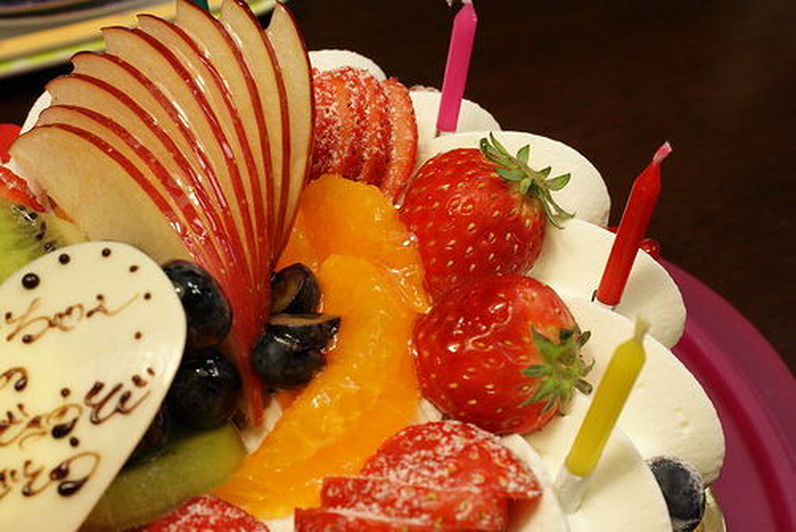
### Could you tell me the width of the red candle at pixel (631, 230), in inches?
About 0.2 inches

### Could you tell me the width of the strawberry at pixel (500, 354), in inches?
About 1.2 inches

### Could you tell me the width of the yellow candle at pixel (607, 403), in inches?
About 0.2 inches

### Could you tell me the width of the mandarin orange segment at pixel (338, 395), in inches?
About 0.8 inches

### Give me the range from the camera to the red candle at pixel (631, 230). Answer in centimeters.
About 28.2 centimeters

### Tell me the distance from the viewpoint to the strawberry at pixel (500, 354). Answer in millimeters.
About 264 millimeters

